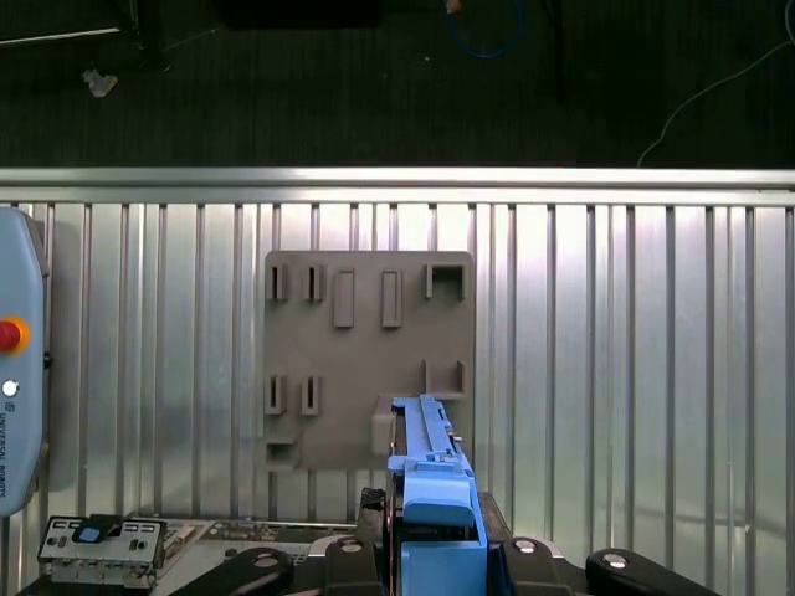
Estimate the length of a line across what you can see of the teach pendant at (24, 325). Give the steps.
Actual span: about 28.2 cm
Edge pixels: (24, 212), (24, 507)
Apparent span = 507 - 212 = 295 px
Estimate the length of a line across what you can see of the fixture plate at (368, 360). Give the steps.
Actual span: about 21.4 cm
Edge pixels: (367, 466), (369, 250)
Apparent span = sqrt((369 - 367)^2 + (466 - 250)^2) = 216 px
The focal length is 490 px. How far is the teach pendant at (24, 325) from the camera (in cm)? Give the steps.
Distance from the camera = focal length * actual span / apparent span = 490 * 28.2 / 295 = 46.8 cm
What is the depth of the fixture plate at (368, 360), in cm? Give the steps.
Distance from the camera = focal length * actual span / apparent span = 490 * 21.4 / 216 = 48.5 cm
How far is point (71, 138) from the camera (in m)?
1.351
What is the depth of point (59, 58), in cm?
135.3
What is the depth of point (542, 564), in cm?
10.4
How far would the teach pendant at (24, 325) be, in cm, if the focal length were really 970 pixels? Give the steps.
Distance from the camera = focal length * actual span / apparent span = 970 * 28.2 / 295 = 92.7 cm
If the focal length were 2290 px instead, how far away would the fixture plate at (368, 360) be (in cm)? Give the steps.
Distance from the camera = focal length * actual span / apparent span = 2290 * 21.4 / 216 = 226.9 cm
